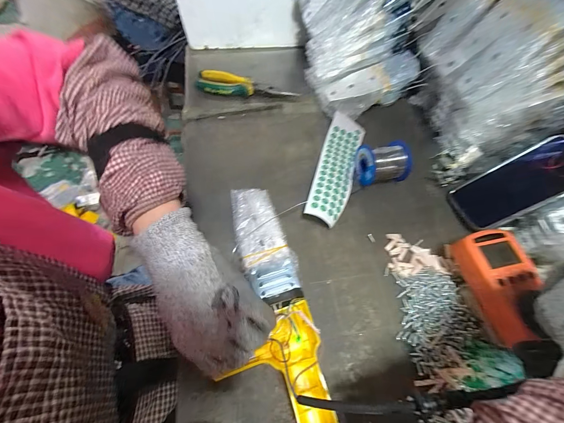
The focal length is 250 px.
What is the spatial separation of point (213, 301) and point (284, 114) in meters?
0.370

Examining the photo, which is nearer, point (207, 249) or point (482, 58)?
point (207, 249)

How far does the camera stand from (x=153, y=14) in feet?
2.681

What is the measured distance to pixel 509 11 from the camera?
32.6 centimetres

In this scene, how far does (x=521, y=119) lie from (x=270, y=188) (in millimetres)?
382

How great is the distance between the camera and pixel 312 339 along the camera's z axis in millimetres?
285

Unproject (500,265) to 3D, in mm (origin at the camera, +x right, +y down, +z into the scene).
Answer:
(258, 64, 291)

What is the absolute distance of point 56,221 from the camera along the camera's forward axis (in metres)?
0.278

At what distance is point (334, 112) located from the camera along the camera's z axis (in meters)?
0.442

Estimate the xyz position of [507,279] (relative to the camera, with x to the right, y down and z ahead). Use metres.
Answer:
(0.254, 0.077, 0.278)

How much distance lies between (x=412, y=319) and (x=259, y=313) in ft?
0.724

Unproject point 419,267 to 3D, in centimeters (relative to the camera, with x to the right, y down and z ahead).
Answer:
(19.2, 7.7, 34.3)

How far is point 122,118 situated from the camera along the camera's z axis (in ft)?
0.818

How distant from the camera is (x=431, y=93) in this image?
470mm

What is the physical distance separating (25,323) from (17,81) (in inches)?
8.00

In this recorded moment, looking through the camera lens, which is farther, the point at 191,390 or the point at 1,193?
the point at 191,390

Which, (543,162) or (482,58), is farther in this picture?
(543,162)

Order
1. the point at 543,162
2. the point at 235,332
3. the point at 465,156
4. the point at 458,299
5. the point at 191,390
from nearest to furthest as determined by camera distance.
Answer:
the point at 235,332
the point at 191,390
the point at 458,299
the point at 465,156
the point at 543,162

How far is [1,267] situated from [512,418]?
35.7 cm

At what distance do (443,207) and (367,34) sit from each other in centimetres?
32.1

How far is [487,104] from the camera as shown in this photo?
0.350 m

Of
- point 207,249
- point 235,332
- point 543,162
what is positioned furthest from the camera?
point 543,162

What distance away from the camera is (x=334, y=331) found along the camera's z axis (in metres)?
0.312
